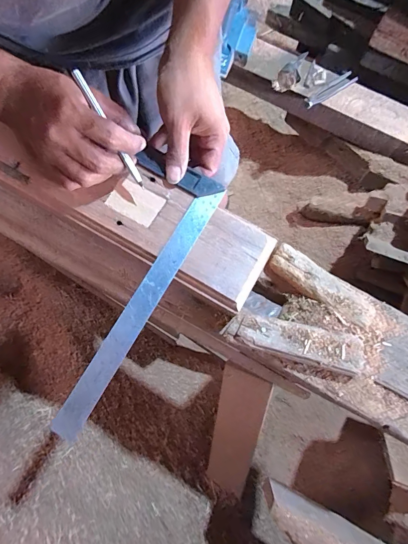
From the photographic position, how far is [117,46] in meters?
0.411

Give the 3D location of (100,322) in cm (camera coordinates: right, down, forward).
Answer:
(-28.9, 14.0, 92.6)

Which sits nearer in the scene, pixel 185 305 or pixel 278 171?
pixel 185 305

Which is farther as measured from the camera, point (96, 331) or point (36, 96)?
point (96, 331)

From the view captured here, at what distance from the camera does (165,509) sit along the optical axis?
2.138 ft

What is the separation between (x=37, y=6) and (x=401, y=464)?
0.762 m

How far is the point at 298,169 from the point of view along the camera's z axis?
4.114ft

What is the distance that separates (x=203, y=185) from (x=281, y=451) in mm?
793

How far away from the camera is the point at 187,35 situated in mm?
316

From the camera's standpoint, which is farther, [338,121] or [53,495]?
[338,121]

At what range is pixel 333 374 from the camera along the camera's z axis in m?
0.372

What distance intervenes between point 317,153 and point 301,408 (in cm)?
85.9

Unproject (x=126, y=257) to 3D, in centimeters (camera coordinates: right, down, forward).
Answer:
(-9.5, -1.8, 40.6)

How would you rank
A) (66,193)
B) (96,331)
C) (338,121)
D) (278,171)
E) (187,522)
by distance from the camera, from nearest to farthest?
(66,193), (187,522), (96,331), (338,121), (278,171)

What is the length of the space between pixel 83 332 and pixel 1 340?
213 mm

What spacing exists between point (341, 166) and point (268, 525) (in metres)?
1.060

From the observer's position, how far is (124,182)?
37.4cm

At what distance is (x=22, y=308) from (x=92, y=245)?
2.037ft

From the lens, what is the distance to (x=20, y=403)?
75.2 centimetres

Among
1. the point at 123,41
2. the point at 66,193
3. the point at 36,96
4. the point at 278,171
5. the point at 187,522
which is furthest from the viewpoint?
the point at 278,171

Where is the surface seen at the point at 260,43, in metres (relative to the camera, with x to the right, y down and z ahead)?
(0.176, -0.717, 1.040)

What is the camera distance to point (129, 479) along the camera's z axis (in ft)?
2.159

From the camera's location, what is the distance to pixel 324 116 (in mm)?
1010
